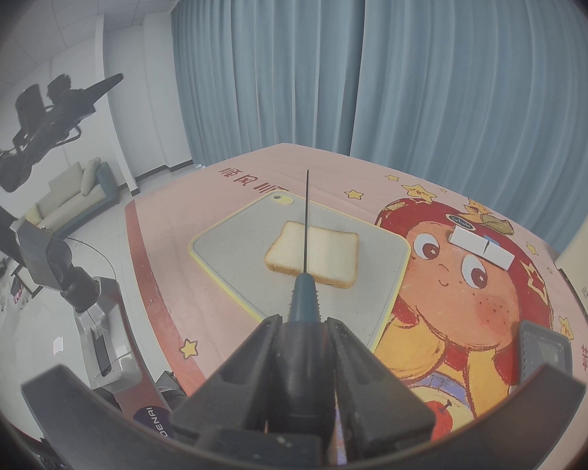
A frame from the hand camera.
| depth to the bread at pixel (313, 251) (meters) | 0.197 |
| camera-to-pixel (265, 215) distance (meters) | 0.273 |
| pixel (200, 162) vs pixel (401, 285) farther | pixel (200, 162) |
